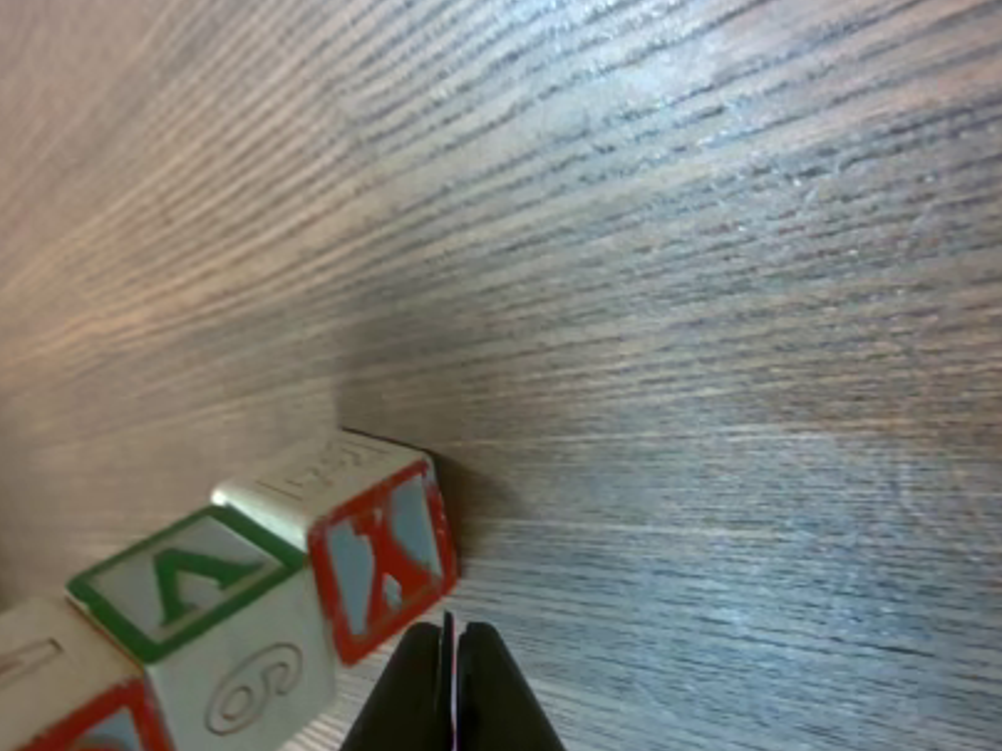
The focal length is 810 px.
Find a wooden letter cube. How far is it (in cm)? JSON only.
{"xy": [199, 598], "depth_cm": 12.3}
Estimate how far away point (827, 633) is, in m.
0.103
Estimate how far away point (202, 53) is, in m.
0.155
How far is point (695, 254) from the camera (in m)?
0.096
